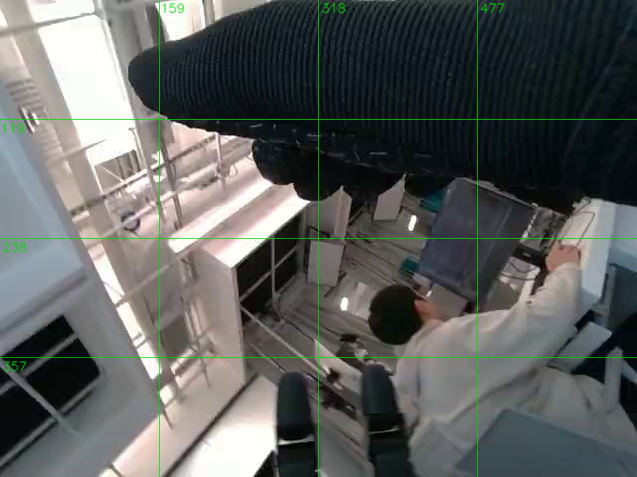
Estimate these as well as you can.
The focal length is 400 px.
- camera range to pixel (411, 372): 1.12 metres
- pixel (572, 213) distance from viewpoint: 1.61 metres
